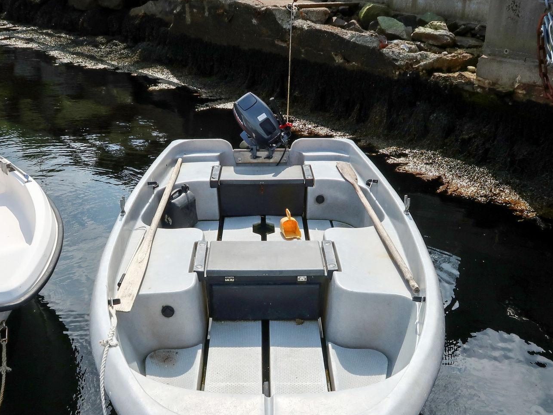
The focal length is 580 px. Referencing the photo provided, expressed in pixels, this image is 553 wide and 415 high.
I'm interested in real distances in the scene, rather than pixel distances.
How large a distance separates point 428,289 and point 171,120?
1010cm

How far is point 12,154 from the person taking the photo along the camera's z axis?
1134 cm

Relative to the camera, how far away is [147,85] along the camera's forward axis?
16.1m

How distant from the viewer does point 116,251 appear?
4.95 m

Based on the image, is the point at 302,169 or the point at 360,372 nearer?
the point at 360,372

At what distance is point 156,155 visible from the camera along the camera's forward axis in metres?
11.4

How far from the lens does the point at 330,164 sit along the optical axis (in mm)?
7028

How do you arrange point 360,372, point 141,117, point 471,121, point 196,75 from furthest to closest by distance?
point 196,75 > point 141,117 > point 471,121 > point 360,372

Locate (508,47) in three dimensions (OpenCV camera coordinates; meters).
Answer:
(3.77, -2.59, 9.62)

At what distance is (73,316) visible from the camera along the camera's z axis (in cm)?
634

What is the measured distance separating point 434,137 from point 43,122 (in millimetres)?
8610

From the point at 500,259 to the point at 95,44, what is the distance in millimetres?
16552

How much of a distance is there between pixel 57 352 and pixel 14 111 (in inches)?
396

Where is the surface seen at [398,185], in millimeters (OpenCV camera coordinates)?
(2010, -357, 9647)

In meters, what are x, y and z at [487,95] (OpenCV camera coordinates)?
(3.60, -1.90, 10.01)

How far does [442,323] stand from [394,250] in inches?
37.9

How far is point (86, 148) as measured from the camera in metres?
11.7

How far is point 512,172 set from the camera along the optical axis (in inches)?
376

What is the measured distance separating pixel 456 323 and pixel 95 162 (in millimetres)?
7390

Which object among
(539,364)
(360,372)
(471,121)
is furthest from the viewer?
(471,121)

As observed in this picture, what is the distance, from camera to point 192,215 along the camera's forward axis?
21.0ft

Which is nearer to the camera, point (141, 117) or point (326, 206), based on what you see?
point (326, 206)

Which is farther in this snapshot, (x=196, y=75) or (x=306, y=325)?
(x=196, y=75)
